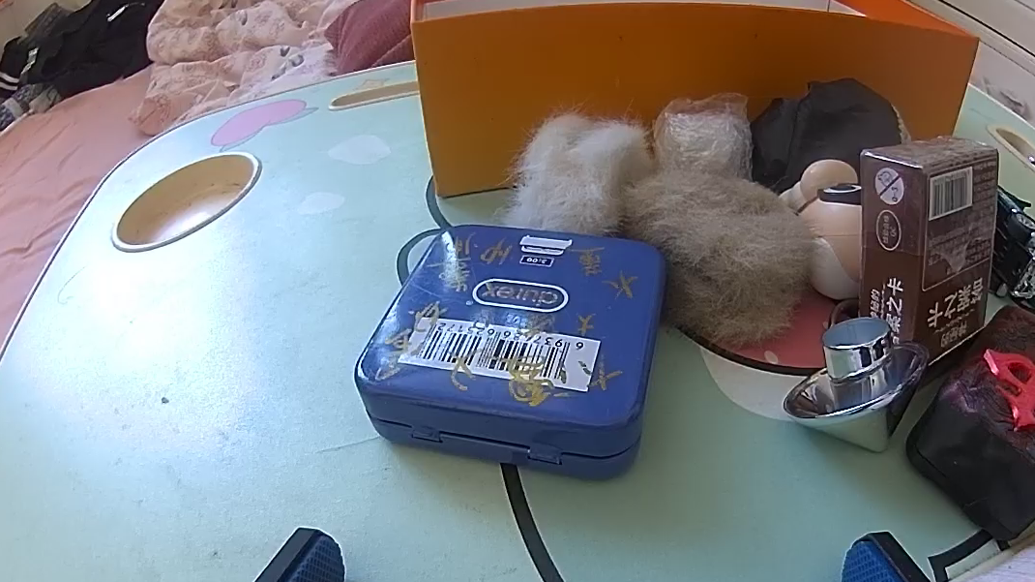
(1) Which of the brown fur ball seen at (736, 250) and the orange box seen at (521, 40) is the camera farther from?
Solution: the orange box
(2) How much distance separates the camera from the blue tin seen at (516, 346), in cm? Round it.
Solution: 14 cm
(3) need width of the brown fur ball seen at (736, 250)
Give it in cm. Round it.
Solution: 5 cm
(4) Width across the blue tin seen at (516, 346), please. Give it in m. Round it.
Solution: 0.07 m
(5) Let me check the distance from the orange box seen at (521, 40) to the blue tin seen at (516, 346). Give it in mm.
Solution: 122 mm
